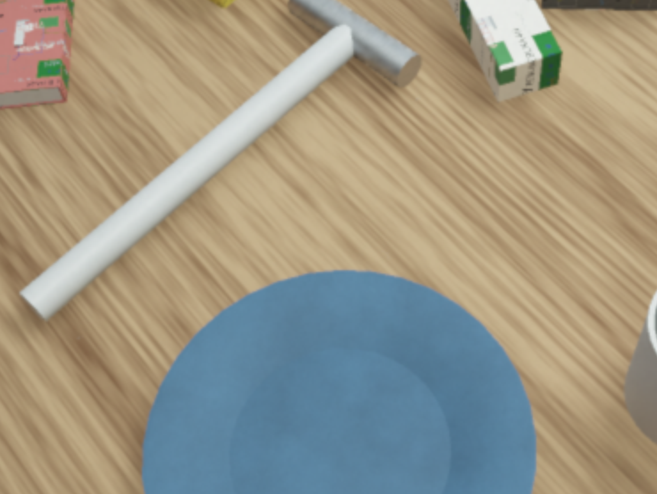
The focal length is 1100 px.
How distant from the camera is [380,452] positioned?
646 millimetres

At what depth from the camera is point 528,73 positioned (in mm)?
756

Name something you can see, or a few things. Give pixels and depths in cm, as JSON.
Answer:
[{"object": "plate", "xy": [340, 459], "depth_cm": 64.6}]

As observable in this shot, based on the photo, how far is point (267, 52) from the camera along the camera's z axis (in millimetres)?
817

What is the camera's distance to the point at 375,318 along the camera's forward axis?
2.244ft
